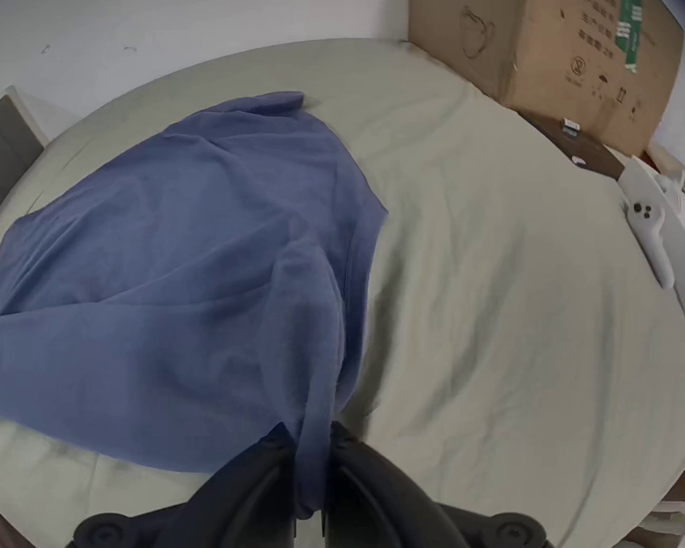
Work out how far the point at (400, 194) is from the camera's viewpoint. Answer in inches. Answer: 9.0 in or so.
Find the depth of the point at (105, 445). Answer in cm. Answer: It's roughly 10.9 cm from the lens.
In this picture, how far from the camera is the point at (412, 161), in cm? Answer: The camera is 25.8 cm from the point at (412, 161).
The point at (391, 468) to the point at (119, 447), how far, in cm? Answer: They're about 17.1 cm apart.
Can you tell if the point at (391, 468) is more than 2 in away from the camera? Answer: yes
